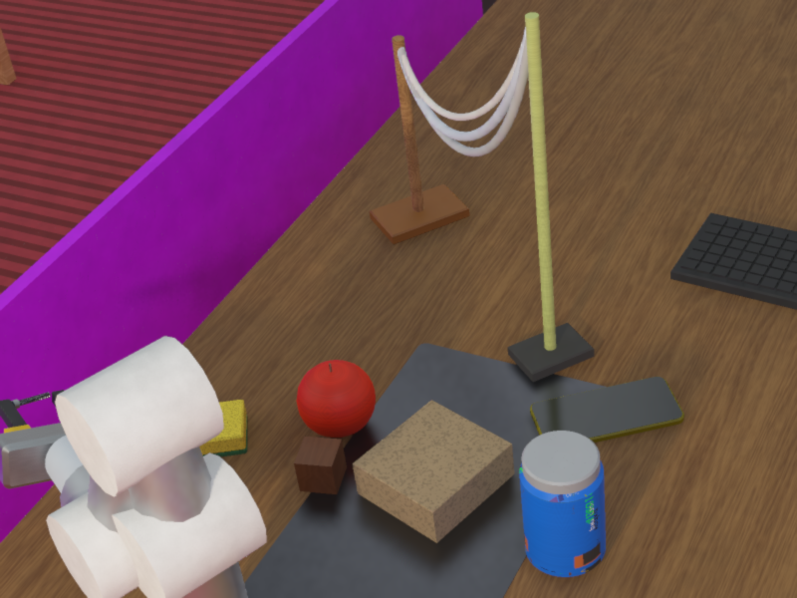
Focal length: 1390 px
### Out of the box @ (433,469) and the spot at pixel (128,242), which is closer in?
The box @ (433,469).

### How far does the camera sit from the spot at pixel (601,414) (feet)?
4.8 feet.

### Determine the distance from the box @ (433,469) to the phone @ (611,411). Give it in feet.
0.7 feet.

